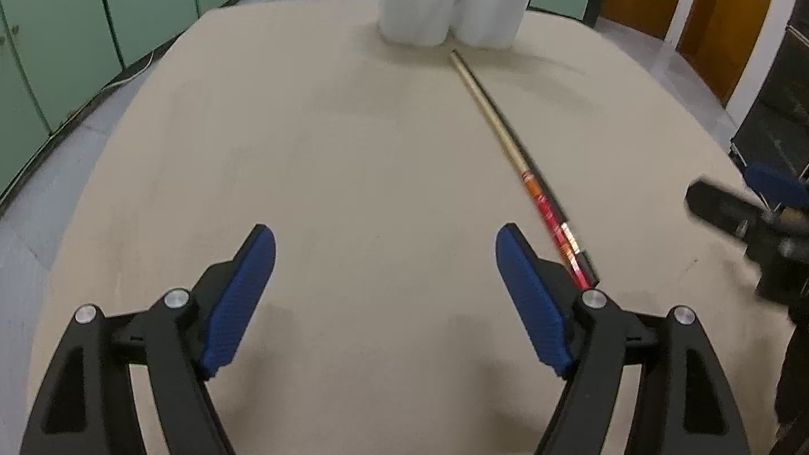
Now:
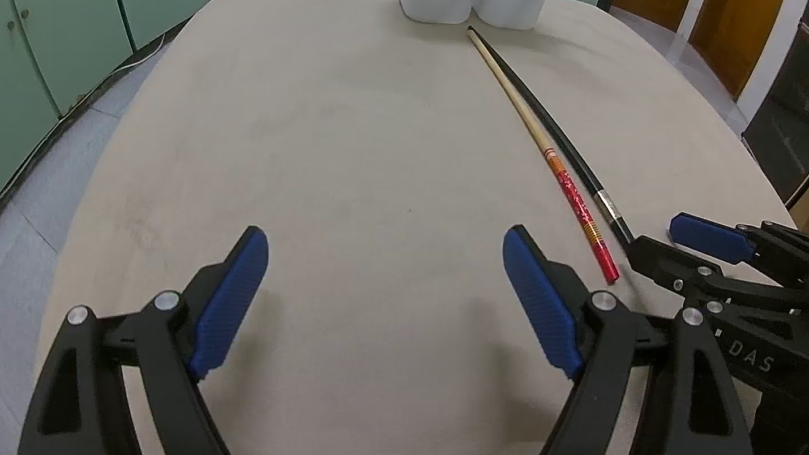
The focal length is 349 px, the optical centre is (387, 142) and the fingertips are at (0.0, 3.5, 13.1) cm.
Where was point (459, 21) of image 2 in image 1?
[437, 42]
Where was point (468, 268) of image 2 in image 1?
[451, 286]
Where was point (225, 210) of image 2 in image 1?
[207, 233]
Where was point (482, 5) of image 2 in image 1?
[460, 26]
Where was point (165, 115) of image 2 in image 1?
[151, 136]
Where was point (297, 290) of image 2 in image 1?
[288, 305]
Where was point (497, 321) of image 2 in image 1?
[481, 337]
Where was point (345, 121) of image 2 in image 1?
[323, 145]
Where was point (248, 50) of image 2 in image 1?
[230, 73]
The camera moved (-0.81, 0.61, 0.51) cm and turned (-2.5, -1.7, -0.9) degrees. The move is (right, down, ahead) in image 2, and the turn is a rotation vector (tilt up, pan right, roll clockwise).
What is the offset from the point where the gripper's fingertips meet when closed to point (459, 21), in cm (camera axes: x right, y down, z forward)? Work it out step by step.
Match in image 1: (437, 42)
Lens distortion: small
Without the rotation = (437, 42) rotated by (2.5, 1.7, 0.9) degrees = (450, 26)
Parallax in x = 450 − 459 = -9 px, too small to triangulate
Estimated depth ≈ 31.4 cm
Right of the camera ≈ 6.9 cm
Down from the camera ≈ -11.6 cm
Offset = (right, down, depth) − fingertips = (6.9, -11.6, 31.4) − (0.0, 3.5, 13.1) = (6.9, -15.1, 18.3) cm
Between the fingers? no
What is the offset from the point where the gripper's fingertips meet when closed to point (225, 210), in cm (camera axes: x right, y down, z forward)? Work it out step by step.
Match in image 1: (207, 233)
Lens distortion: too large to triangulate
Estimated depth ≈ 15.4 cm
Right of the camera ≈ -7.9 cm
Down from the camera ≈ 3.3 cm
Offset = (right, down, depth) − fingertips = (-7.9, 3.3, 15.4) − (0.0, 3.5, 13.1) = (-7.9, -0.2, 2.3) cm
Between the fingers? no
